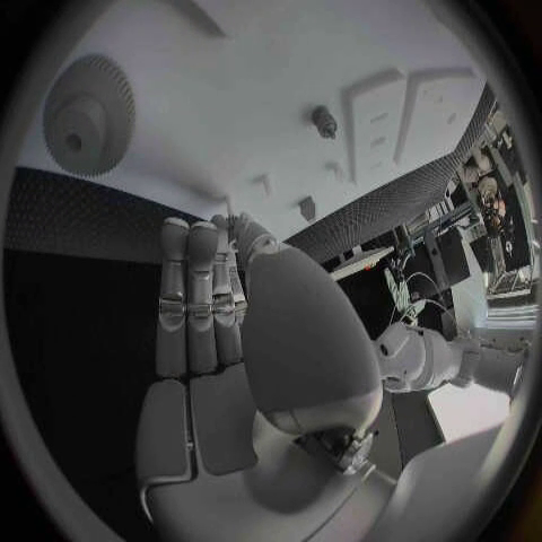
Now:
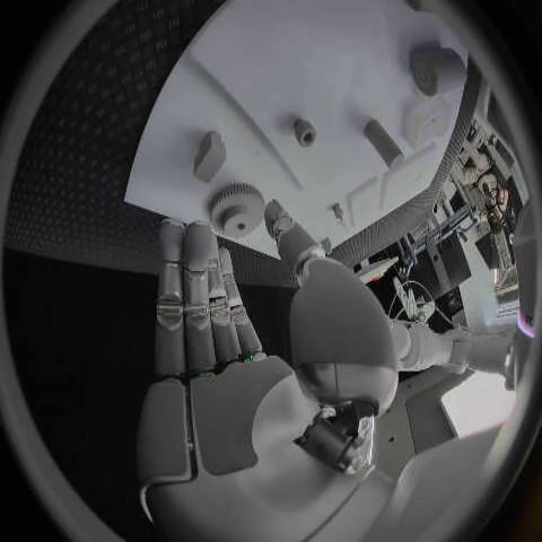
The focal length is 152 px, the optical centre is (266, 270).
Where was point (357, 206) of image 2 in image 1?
[363, 128]
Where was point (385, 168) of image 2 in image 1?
[414, 55]
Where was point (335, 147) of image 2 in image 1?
out of view
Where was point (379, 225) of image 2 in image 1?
[387, 194]
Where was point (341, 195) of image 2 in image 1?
[330, 88]
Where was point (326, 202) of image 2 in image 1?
[297, 97]
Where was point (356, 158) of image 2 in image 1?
out of view
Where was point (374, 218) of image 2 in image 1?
[383, 176]
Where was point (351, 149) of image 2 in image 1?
out of view
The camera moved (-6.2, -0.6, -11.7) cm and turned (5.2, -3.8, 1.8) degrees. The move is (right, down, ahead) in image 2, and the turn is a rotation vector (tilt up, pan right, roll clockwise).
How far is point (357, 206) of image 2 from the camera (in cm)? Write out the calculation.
Same point in image 1: (363, 128)
Lens distortion: too large to triangulate
Depth by eye ≈ 20.8 cm
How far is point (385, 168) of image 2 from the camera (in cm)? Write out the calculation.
Same point in image 1: (414, 55)
Lens distortion: too large to triangulate
Depth by eye ≈ 14.8 cm
